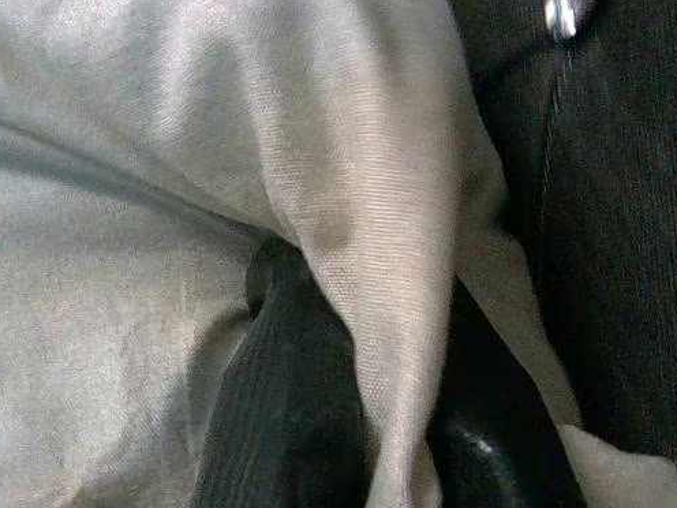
The spot at pixel (221, 44) is at a depth of 2.6 in.
The spot at pixel (163, 48) is at a depth of 2.8 in.
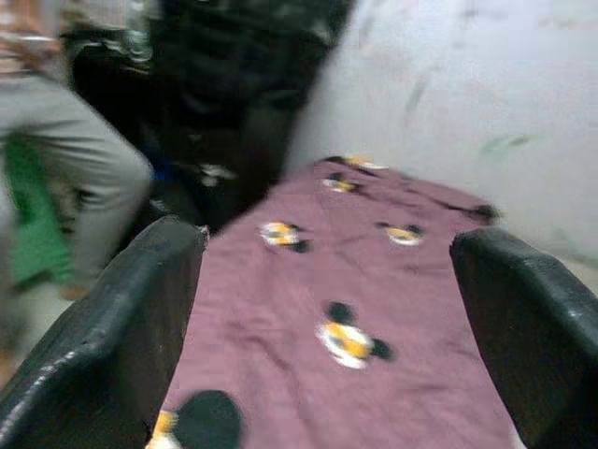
The spot at pixel (517, 261) is at a depth of 3.0 in.
The spot at pixel (469, 417) is at a depth of 21.5 in.
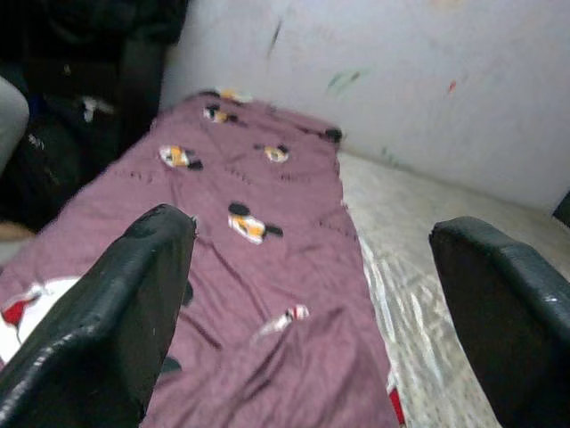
The spot at pixel (158, 169) is at a depth of 35.6 in.
The spot at pixel (503, 307) is at a depth of 2.8 in.
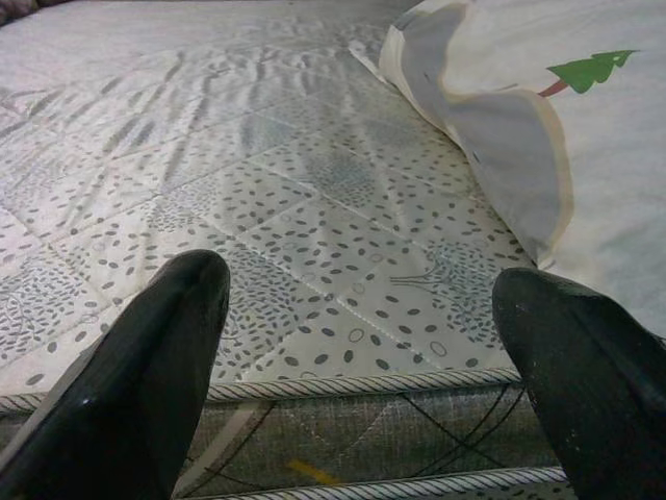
The spot at pixel (227, 348) is at a depth of 10.0 in.
The spot at pixel (263, 428) is at a depth of 9.1 in.
